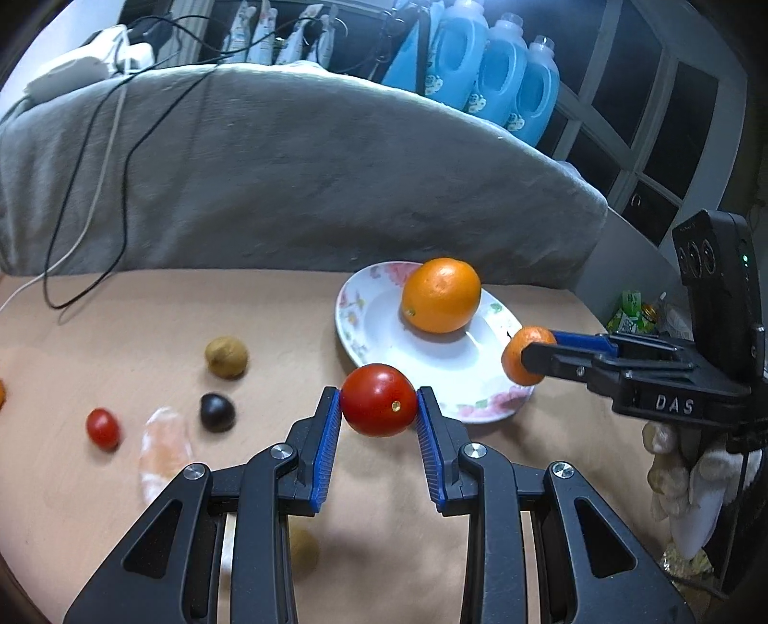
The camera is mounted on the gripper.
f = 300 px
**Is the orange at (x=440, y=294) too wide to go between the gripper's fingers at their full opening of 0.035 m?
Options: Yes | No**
Yes

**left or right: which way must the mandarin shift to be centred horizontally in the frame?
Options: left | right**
left

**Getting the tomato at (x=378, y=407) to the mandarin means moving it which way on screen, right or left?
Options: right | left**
right

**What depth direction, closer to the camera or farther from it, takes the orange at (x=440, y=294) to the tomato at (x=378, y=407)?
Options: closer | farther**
closer

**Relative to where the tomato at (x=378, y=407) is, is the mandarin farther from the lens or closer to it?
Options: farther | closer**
farther

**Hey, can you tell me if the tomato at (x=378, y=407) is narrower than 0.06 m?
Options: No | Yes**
Yes

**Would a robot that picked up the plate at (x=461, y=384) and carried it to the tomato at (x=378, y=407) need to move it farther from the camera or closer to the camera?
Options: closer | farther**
closer

